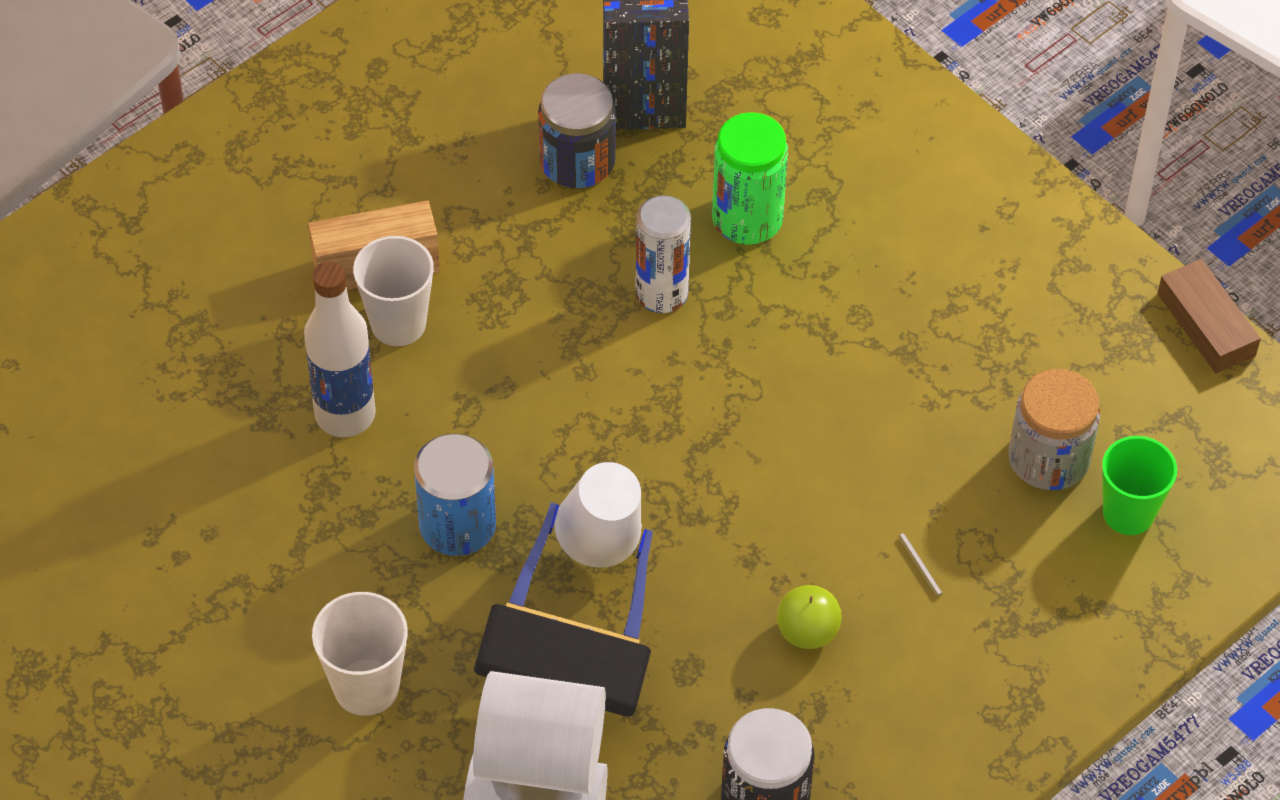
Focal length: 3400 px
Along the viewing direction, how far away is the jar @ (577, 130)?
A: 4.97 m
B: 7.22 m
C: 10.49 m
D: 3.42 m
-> D: 3.42 m
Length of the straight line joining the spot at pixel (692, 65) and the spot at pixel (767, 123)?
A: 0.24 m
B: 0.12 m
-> A: 0.24 m
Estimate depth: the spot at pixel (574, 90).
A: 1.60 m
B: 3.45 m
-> B: 3.45 m
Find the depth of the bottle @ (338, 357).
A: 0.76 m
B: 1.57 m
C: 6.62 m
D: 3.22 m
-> D: 3.22 m
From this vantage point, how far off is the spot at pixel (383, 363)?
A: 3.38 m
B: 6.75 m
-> A: 3.38 m
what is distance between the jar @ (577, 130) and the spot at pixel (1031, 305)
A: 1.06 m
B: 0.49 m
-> B: 0.49 m
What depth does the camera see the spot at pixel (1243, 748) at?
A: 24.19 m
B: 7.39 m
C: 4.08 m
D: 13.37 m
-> C: 4.08 m
